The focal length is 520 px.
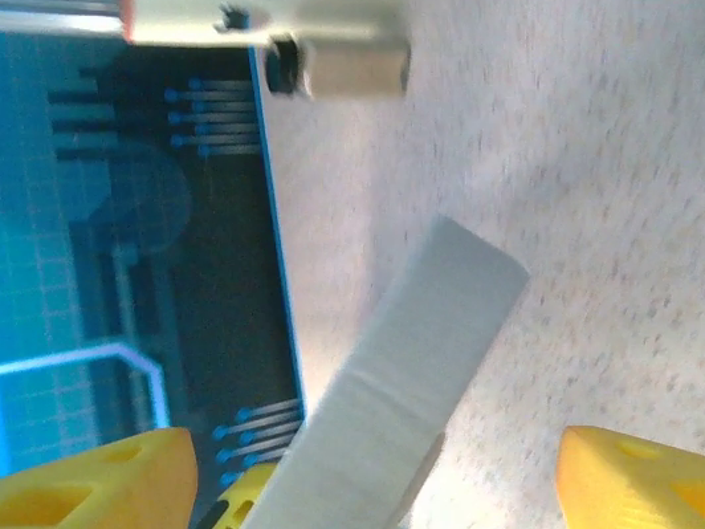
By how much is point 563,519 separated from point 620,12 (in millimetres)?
283

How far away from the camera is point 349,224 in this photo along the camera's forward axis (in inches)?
22.06

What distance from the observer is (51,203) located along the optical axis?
75.4 cm

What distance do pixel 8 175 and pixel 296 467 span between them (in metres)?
0.79

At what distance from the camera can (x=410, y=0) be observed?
1.295 ft

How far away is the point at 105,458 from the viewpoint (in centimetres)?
8.0

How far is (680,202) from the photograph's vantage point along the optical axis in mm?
220

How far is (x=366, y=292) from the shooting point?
0.54 m

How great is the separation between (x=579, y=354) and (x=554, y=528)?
120 mm

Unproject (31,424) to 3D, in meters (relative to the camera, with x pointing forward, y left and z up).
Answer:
(0.721, 0.442, -0.221)

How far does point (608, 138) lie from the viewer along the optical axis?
0.817ft

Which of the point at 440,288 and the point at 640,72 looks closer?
the point at 440,288

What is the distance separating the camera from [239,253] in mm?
852

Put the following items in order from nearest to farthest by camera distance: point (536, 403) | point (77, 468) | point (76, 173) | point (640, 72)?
point (77, 468), point (640, 72), point (536, 403), point (76, 173)

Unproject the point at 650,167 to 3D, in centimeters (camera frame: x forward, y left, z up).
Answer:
(23.1, -13.6, 4.4)

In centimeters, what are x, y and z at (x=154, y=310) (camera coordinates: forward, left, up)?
(79.4, 30.0, -7.0)

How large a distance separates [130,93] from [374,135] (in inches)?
20.14

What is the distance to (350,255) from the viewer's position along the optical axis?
56.7cm

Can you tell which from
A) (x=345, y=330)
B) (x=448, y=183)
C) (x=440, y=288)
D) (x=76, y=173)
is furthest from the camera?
(x=76, y=173)

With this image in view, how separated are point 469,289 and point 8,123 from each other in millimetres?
831

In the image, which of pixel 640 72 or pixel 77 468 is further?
pixel 640 72

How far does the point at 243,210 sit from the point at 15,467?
481 millimetres

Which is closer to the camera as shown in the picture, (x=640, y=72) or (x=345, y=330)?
(x=640, y=72)
